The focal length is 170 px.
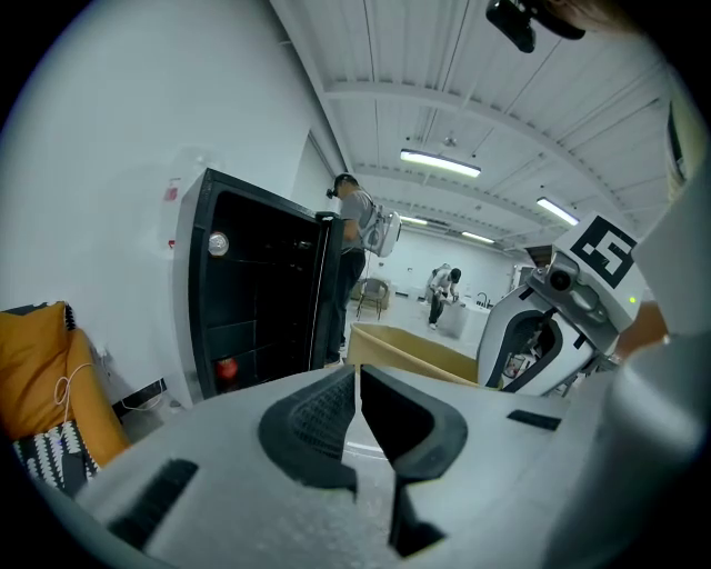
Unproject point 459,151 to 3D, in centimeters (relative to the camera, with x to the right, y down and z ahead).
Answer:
(156.1, -199.0, 187.0)

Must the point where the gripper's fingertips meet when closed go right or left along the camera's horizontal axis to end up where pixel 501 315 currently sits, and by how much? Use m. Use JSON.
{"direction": "right", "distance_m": 0.122}

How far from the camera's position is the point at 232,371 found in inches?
17.60

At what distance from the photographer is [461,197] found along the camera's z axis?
10.284ft

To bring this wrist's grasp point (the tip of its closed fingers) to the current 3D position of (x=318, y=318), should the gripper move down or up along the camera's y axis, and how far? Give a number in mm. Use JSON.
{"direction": "down", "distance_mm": 62}

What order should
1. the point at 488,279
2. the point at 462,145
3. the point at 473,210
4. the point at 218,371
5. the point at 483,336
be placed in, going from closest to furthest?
the point at 483,336 < the point at 218,371 < the point at 462,145 < the point at 473,210 < the point at 488,279

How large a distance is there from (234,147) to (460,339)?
11.547ft

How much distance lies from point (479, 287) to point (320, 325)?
5336mm

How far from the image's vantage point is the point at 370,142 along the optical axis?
226.0 cm

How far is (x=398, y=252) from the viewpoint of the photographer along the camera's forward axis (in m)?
4.557

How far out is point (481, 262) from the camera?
13.976ft

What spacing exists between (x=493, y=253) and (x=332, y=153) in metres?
5.069

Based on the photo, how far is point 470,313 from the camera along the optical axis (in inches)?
92.66

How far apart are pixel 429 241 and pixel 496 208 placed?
192.8 cm

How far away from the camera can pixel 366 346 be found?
168 mm

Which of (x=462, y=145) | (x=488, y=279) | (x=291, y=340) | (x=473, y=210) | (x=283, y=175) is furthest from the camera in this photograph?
(x=488, y=279)

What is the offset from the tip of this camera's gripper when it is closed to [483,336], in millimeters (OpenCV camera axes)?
(103, -9, 10)

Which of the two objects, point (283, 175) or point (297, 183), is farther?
point (297, 183)

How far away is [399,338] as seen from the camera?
235mm

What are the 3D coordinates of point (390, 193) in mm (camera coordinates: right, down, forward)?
(904, -2304, 3897)

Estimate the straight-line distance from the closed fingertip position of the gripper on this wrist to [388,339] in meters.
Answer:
0.137

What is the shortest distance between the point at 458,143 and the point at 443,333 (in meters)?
2.998

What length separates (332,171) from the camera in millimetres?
2936

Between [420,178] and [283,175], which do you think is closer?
[283,175]

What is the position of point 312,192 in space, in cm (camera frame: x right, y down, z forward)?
(-68.4, -149.8, 248.8)

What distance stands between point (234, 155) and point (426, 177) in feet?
10.035

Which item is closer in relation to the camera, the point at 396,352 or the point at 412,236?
the point at 396,352
